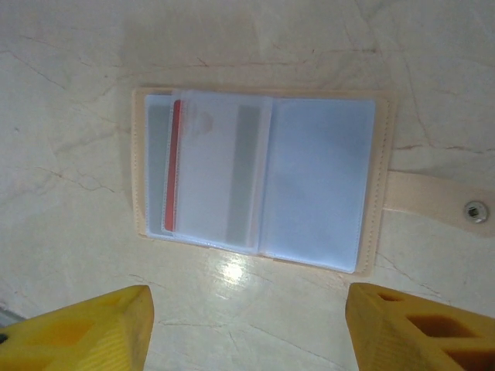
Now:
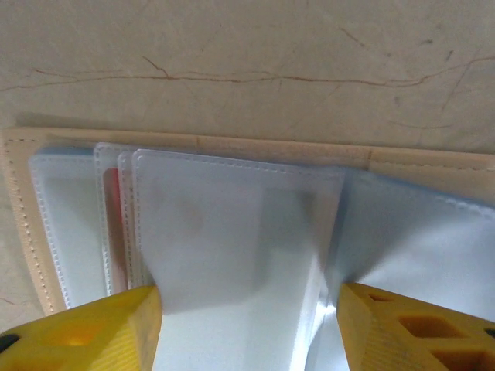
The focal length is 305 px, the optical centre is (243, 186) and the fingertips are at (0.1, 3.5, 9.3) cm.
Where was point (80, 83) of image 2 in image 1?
[170, 69]
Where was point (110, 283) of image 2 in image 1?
[168, 162]
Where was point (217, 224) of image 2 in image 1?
[220, 125]
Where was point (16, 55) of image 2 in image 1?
[148, 59]
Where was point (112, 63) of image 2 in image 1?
[184, 60]
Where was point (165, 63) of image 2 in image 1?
[205, 60]
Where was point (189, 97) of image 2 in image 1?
[213, 73]
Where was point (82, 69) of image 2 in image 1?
[172, 63]
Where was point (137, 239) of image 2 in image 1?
[184, 135]
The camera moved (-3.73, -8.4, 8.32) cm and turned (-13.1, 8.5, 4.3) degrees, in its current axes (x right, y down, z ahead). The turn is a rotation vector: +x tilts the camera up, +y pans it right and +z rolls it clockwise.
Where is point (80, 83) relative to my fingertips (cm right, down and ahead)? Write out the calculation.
Match in image 1: (170, 69)
Lens distortion: small
Without the rotation = (170, 69) rotated by (13.1, -8.5, -4.3) degrees = (93, -21)
Shift in y = -21 − 83 = -104 px
Pixels from centre = -21 − 186 = -207 px
Depth = (focal length × move down − pixels from centre × move ahead) / shift = (305 × (-8.4) − (-207) × 8.32) / (-104) = (-2562 − (-1722.24)) / (-104) = -839.76 / (-104) = 8.1 cm
Right of the camera = (x − centre x) × depth / focal length = (80 − 243) × 8.1 / 305 = -4.3 cm
Down from the camera = (y − centre y) × depth / focal length = (83 − 186) × 8.1 / 305 = -2.7 cm
From the fingertips = (right, down, depth) − fingertips = (-4.3, -2.7, 8.1) − (0.1, 3.5, 9.3) = (-4.4, -6.2, -1.2) cm
Between the fingers? no
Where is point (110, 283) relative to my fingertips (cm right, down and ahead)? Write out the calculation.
Match in image 1: (168, 162)
Lens distortion: small
Without the rotation = (168, 162) rotated by (13.1, -8.5, -4.3) degrees = (108, 94)
Shift in y = 94 − 283 = -189 px
Pixels from centre = 94 − 186 = -92 px
Depth = (focal length × move down − pixels from centre × move ahead) / shift = (305 × (-8.4) − (-92) × 8.32) / (-189) = (-2562 − (-765.44)) / (-189) = -1796.56 / (-189) = 9.5 cm
Right of the camera = (x − centre x) × depth / focal length = (110 − 243) × 9.5 / 305 = -4.1 cm
Down from the camera = (y − centre y) × depth / focal length = (283 − 186) × 9.5 / 305 = 3.0 cm
From the fingertips = (right, down, depth) − fingertips = (-4.1, 3.0, 9.5) − (0.1, 3.5, 9.3) = (-4.2, -0.5, 0.2) cm
Between the fingers? maybe
